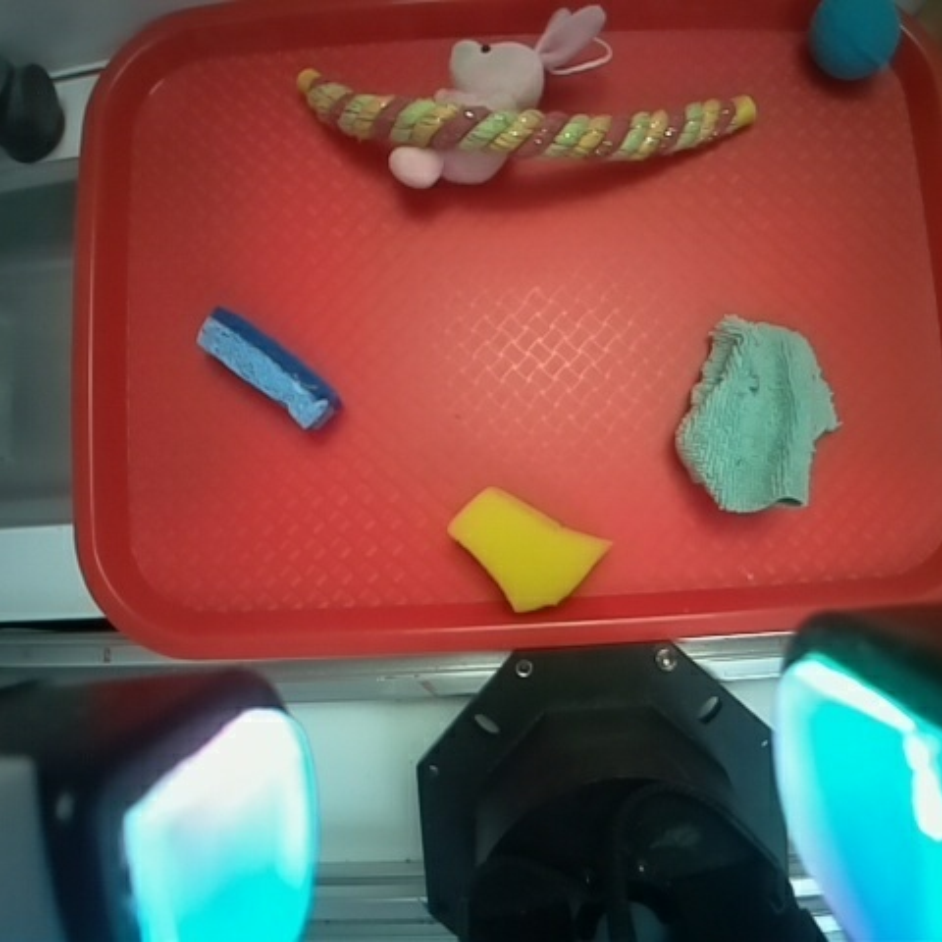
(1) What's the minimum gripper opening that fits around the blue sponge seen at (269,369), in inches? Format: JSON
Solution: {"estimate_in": 0.8}
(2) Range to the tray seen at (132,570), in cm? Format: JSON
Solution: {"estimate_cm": 27.3}
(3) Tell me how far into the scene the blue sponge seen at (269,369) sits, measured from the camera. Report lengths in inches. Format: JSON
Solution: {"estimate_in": 10.5}
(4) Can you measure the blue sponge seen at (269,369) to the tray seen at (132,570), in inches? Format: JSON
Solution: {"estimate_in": 4.2}
